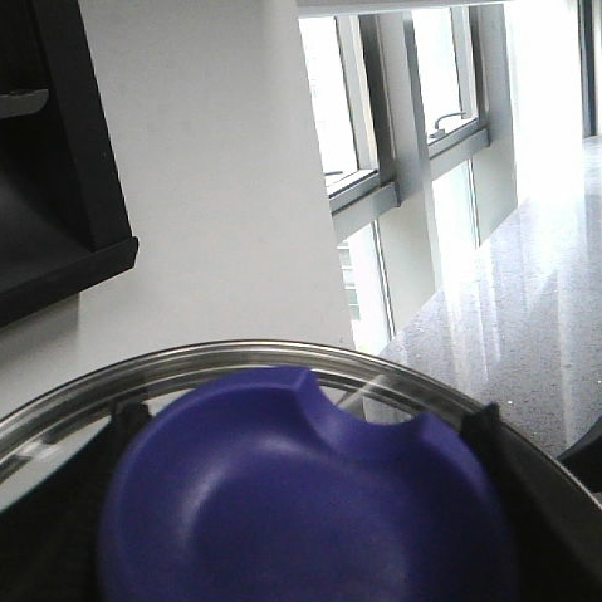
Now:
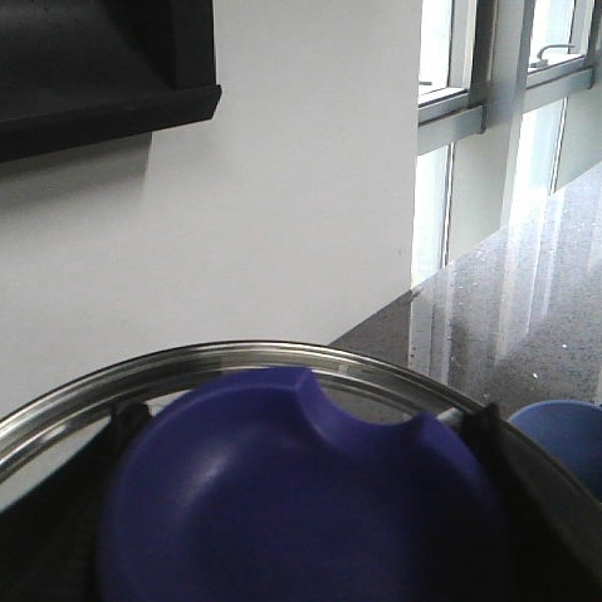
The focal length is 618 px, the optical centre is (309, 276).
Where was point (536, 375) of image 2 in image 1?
hidden
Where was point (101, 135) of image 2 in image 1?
[28, 308]
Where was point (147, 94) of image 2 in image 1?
[68, 261]
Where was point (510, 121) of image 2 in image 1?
[422, 190]
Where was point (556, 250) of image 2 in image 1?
[486, 308]
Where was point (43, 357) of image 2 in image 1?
hidden
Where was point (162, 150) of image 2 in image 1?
[91, 301]
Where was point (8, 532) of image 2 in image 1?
on the gripper
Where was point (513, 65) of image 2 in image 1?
[413, 140]
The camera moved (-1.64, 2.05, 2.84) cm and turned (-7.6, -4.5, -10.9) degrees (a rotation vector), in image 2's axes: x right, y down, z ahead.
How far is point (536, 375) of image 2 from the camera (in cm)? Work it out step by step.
Same point in image 1: hidden, so can't triangulate
Depth by eye ≈ 66.5 cm
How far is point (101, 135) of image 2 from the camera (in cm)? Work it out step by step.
Same point in image 1: (28, 308)
Lens distortion: small
With the camera's turn undone = (28, 308) rotated by (7.6, 4.5, 10.9) degrees = (89, 179)
Parallax in y = 179 - 135 = 44 px
Pixels from centre = 179 - 276 = -97 px
Depth = (focal length * move down - pixels from centre * move ahead) / parallax = (618 * 2.05 - (-97) * 2.84) / 44 = (1266.9 - (-275.48)) / 44 = 1542.38 / 44 = 35.1 cm
